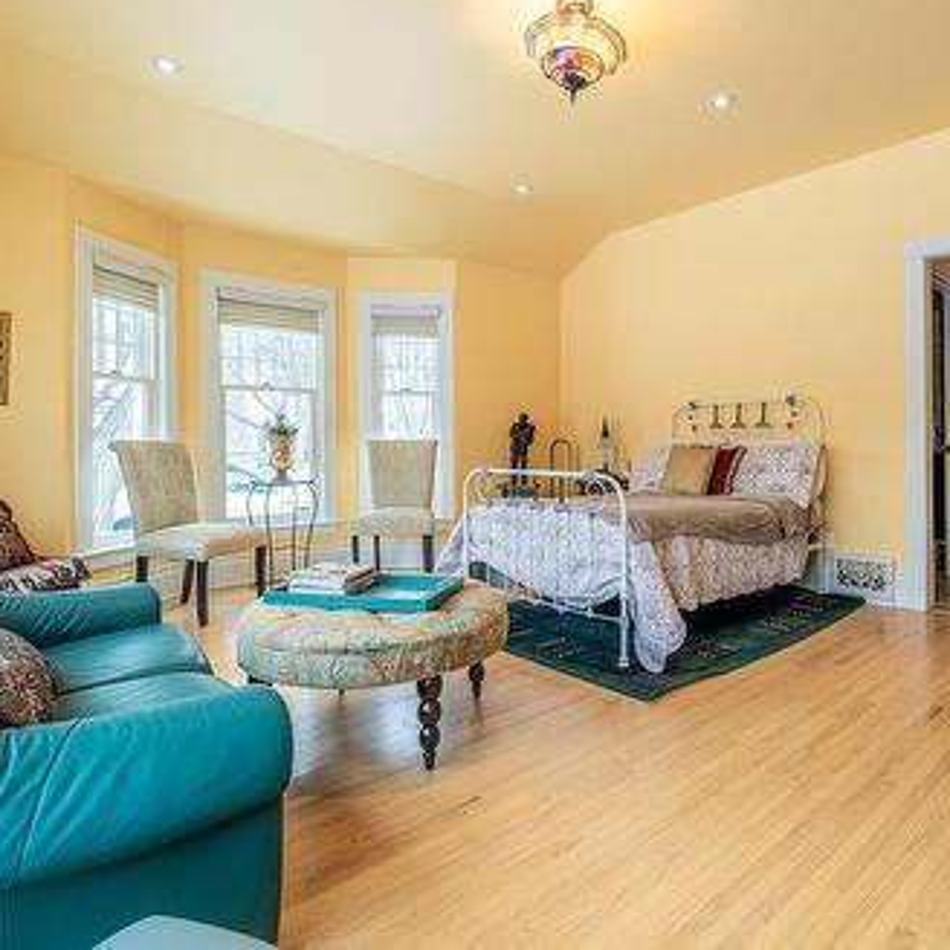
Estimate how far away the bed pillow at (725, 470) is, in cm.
463.7
